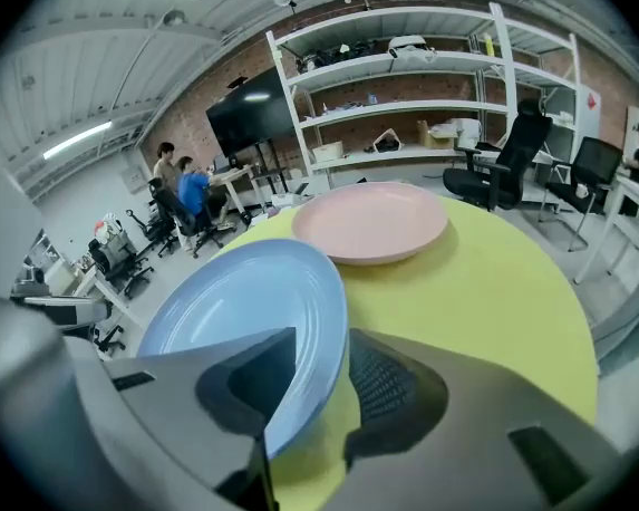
Question: Who is nearer to the camera, the pink plate located at (371, 221) or the spot at pixel (192, 113)?
Answer: The pink plate located at (371, 221).

Question: Is the spot at pixel (238, 220) further away from the camera than the spot at pixel (380, 196)? Yes or no?
Answer: Yes.

Question: Not the pixel distance, the real one: how far is the spot at pixel (192, 113) from the pink plate located at (371, 221) (meters)?
Answer: Approximately 3.56 m.

